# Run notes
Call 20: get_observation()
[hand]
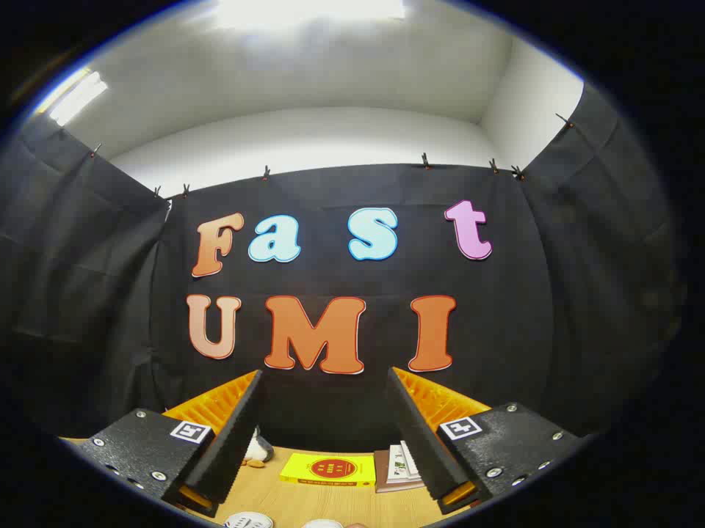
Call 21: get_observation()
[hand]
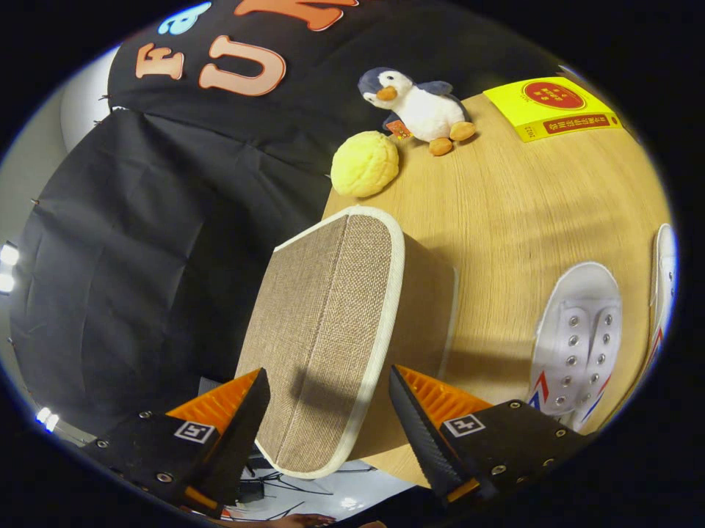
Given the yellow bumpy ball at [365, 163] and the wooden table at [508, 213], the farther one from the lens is the yellow bumpy ball.
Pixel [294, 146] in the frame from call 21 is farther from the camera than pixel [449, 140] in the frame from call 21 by 50cm.
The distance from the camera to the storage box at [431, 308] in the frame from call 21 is 22cm.
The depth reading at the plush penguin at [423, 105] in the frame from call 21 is 32cm.
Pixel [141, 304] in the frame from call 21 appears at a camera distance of 65cm.
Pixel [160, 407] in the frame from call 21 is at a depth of 60cm.
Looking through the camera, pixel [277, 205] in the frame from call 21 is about 97cm away.
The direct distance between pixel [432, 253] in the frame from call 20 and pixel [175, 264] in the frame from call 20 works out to 120cm.
